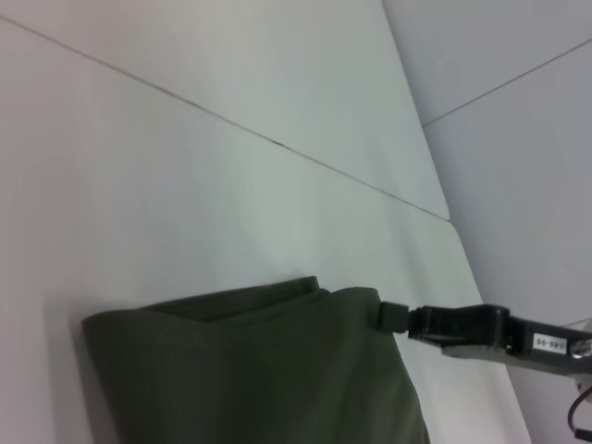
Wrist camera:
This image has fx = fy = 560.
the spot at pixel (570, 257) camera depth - 82 cm
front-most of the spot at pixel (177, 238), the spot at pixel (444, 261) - the spot at pixel (177, 238)
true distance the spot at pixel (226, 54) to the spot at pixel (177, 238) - 22 cm
